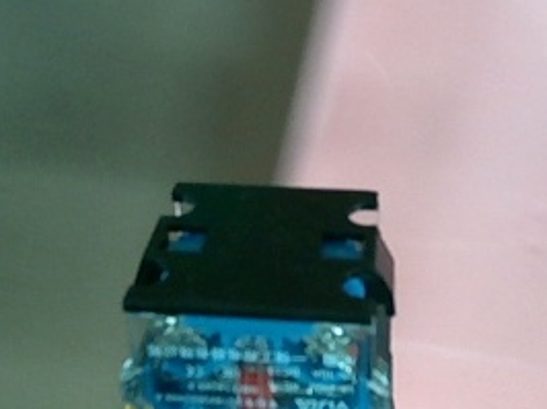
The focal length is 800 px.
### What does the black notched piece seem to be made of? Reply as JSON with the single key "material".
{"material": "plastic"}

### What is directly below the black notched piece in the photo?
A see-through blue part with white printing

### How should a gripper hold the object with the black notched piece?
Gently, by its sides

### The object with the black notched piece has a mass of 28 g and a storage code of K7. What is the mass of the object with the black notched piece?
28 g

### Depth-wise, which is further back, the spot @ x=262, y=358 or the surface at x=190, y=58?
surface at x=190, y=58

